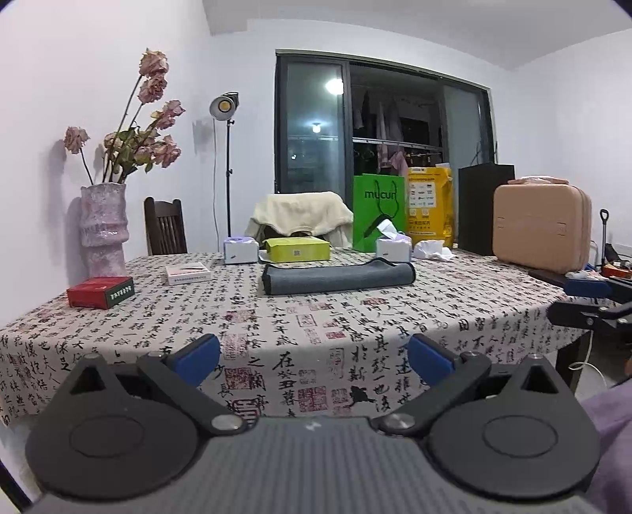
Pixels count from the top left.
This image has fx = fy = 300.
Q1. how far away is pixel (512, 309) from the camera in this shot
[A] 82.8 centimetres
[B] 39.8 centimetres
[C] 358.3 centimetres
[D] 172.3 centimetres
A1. B

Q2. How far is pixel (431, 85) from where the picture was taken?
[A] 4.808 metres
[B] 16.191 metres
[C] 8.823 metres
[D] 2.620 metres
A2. D

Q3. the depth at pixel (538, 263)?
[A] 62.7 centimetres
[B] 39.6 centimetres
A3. A

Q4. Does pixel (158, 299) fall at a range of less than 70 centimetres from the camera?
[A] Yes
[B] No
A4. A

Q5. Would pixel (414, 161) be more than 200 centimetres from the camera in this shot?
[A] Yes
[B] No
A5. A

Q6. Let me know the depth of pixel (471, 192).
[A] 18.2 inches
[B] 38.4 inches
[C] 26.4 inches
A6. B

